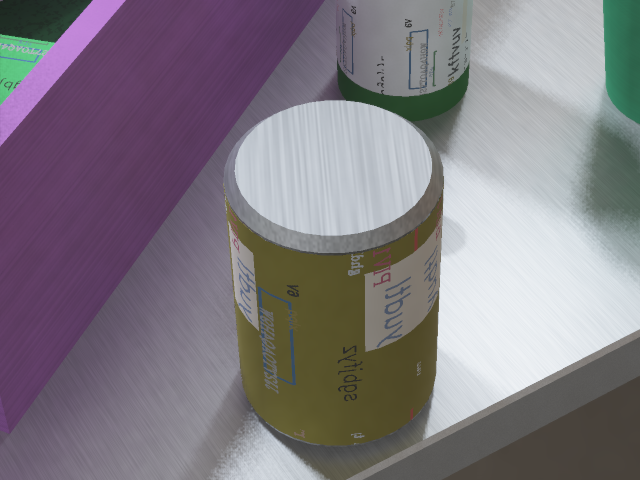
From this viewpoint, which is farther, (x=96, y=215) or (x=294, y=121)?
(x=96, y=215)

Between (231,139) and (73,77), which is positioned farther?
(231,139)

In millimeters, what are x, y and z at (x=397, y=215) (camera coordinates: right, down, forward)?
(25, -8, 537)

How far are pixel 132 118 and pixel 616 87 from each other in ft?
0.729

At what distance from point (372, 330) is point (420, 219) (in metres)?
0.045

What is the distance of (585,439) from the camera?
1.495 metres

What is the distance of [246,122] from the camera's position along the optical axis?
736mm

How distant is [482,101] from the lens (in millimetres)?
742

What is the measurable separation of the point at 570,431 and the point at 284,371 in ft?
3.149

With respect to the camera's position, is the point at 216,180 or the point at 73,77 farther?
the point at 216,180

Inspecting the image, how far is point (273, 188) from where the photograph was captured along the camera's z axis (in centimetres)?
54.7

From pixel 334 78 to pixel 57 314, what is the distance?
0.642ft

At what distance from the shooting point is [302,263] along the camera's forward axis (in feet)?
1.761

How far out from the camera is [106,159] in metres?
0.626

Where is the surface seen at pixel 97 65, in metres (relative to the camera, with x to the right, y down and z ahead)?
(-0.080, -0.063, 0.598)

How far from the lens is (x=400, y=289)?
55.4cm

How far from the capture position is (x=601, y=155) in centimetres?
71.5
